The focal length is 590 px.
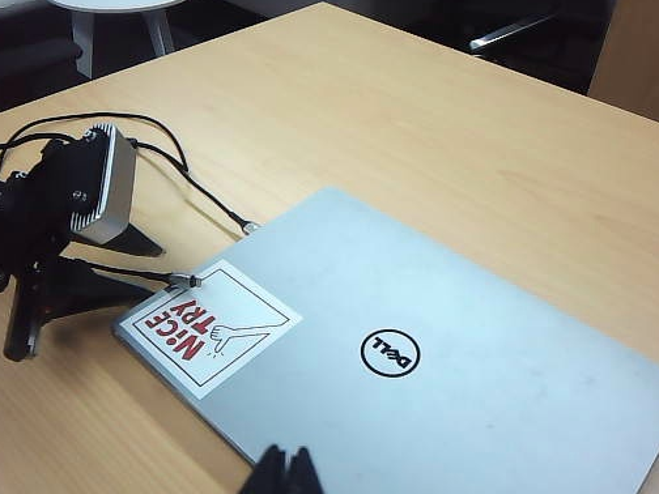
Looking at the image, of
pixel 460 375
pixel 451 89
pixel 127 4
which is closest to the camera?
pixel 460 375

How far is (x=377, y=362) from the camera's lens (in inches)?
15.52

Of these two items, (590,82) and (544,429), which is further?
(590,82)

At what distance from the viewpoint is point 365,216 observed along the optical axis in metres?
0.509

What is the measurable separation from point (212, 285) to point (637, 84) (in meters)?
1.758

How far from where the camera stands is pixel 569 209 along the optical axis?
55.4cm

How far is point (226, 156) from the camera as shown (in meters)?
0.617

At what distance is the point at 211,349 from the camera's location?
40.2 cm

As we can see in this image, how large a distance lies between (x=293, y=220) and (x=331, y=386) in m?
0.169

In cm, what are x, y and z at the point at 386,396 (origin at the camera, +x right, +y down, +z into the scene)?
(3.6, 9.4, 37.5)

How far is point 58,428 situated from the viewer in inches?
15.02

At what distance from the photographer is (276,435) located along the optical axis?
1.165 ft

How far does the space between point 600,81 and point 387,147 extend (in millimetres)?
1513

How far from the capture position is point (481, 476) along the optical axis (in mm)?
336

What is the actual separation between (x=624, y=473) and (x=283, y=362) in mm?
213

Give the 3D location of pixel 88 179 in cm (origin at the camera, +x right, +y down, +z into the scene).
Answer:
(-13.7, -3.8, 34.3)

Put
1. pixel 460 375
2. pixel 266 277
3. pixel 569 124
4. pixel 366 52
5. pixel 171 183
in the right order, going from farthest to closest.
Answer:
pixel 366 52 > pixel 569 124 > pixel 171 183 > pixel 266 277 > pixel 460 375

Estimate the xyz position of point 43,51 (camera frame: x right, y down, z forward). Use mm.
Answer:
(-629, -431, 1331)

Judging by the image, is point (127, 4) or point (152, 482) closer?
point (152, 482)

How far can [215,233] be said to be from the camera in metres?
0.524

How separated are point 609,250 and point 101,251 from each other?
0.433 m

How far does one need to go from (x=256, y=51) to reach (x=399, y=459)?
624mm

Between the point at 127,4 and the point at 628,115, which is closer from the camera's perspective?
the point at 628,115
